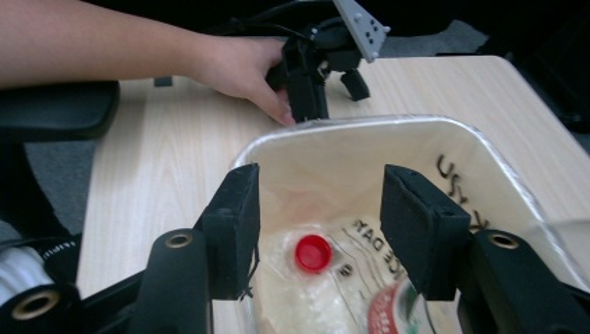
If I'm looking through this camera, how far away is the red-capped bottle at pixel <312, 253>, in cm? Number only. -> 27
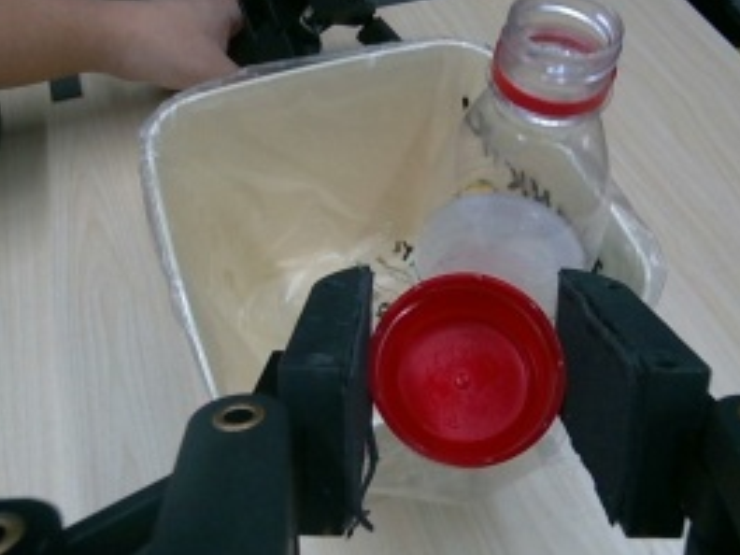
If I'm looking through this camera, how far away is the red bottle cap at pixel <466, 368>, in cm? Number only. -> 9
